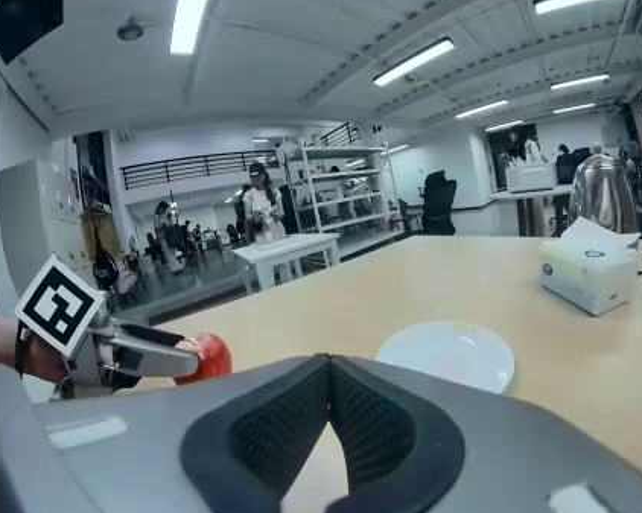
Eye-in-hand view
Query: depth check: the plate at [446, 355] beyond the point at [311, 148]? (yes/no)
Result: no
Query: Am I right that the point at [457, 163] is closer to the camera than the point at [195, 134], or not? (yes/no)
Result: yes
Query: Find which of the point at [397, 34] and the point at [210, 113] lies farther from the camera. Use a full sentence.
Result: Of the point at [397, 34] and the point at [210, 113], the one with the larger depth is the point at [210, 113].
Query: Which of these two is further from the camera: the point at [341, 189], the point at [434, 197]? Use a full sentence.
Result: As for the point at [341, 189] and the point at [434, 197], the farther away is the point at [341, 189].
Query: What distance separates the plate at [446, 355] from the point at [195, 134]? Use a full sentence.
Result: Between the plate at [446, 355] and the point at [195, 134], the distance is 25.8 ft.
